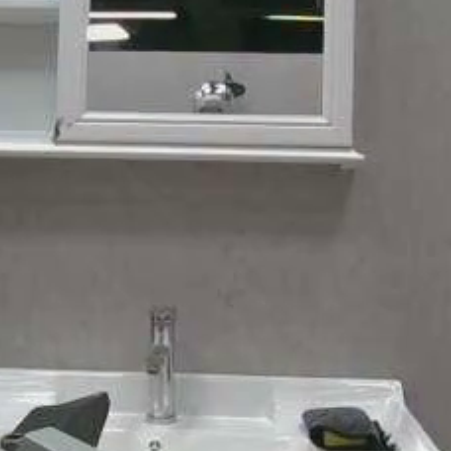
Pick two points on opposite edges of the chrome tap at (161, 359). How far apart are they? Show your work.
Physical size ≈ 18.9 cm
Opposite edges: (161, 307), (161, 422)
Size in the image = 422 − 307 = 115 px
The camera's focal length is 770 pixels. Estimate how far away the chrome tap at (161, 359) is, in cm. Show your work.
Depth = focal length × physical size ÷ size in the image = 770 × 18.9 ÷ 115 = 126.5 cm
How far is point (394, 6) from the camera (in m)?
1.313
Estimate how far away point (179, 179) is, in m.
1.326
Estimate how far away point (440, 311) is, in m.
1.311
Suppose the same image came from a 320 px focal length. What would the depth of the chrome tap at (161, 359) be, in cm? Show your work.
Depth = focal length × physical size ÷ size in the image = 320 × 18.9 ÷ 115 = 52.6 cm
